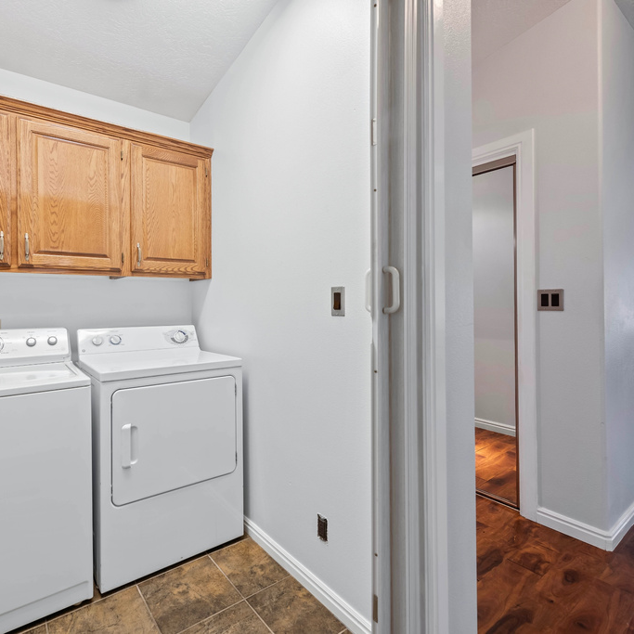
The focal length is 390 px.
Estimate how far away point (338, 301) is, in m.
1.459
